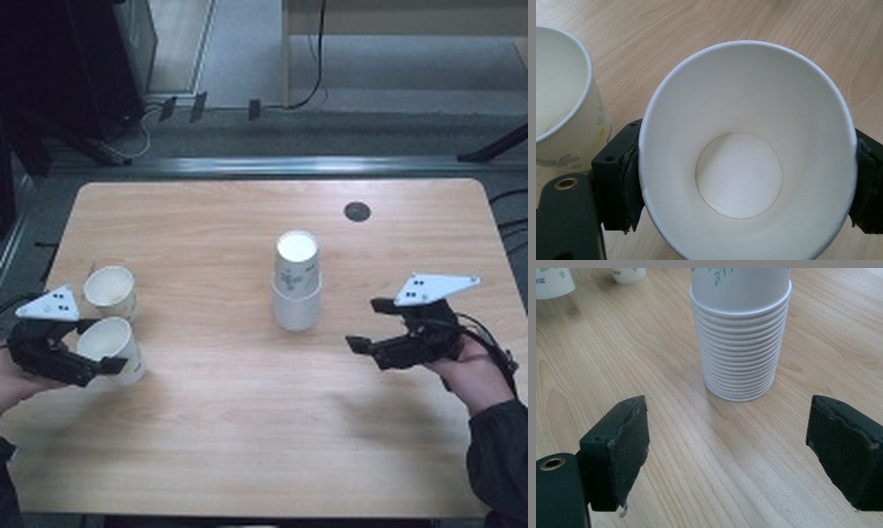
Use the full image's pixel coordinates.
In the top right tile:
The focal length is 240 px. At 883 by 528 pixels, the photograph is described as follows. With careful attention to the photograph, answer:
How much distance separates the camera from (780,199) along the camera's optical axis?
0.109 m

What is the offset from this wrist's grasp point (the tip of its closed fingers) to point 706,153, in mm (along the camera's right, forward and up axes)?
(-12, 20, -6)

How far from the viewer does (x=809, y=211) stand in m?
0.083

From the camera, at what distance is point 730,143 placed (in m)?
0.134

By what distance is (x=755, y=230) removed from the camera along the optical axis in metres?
0.094

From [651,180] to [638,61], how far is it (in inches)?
6.66

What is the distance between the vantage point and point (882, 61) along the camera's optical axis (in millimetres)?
245

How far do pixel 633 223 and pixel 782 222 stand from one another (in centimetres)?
5.5

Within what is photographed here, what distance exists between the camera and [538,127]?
17.7cm

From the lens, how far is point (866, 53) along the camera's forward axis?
0.248 m

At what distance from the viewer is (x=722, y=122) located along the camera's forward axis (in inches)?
4.91

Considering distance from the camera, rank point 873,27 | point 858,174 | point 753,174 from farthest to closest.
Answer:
point 873,27, point 753,174, point 858,174

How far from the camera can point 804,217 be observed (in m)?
0.084

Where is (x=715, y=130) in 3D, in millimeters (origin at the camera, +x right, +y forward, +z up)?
(3, 128, 0)

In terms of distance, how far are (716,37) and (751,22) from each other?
4.5cm

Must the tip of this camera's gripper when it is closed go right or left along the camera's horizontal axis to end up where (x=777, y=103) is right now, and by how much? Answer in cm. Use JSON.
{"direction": "right", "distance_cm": 1.8}

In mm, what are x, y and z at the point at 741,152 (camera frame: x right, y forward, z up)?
(18, 132, -12)

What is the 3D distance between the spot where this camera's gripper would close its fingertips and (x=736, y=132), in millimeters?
24

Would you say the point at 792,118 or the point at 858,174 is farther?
the point at 792,118

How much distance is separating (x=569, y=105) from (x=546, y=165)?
6.5 cm

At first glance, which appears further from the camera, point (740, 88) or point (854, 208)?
point (740, 88)

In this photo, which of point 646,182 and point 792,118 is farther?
point 792,118

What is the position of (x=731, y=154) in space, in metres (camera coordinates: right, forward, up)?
(0.012, 0.132, -0.014)

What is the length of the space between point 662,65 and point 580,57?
97 mm

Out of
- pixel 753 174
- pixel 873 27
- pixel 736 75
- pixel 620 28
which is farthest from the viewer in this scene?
pixel 873 27

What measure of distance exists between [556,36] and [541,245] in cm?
11.9

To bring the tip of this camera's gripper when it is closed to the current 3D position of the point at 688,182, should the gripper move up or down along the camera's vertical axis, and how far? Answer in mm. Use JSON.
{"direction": "down", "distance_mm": 18}
